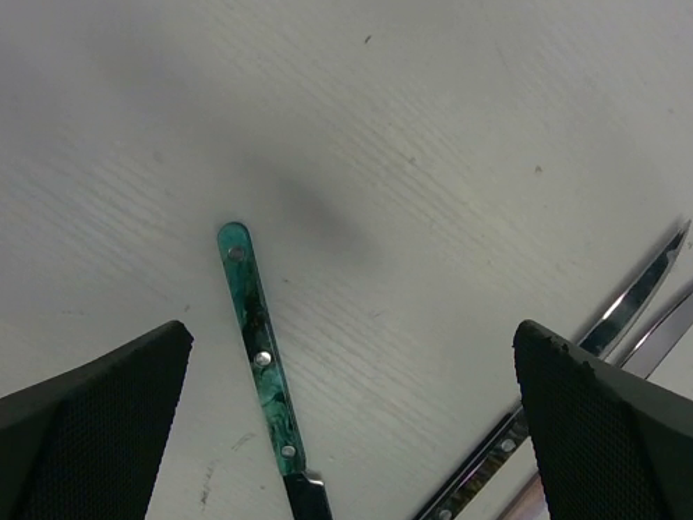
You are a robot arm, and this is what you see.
The distance between the lens and point column 250, row 201 is 22.0 cm.
The distance between the lens and point column 262, row 393 is 23.3 cm.
Measured from the camera, point column 596, row 156 is 23.0 cm away.
The vector from point column 559, row 317 to point column 594, row 154 has a length of 7.4 cm.
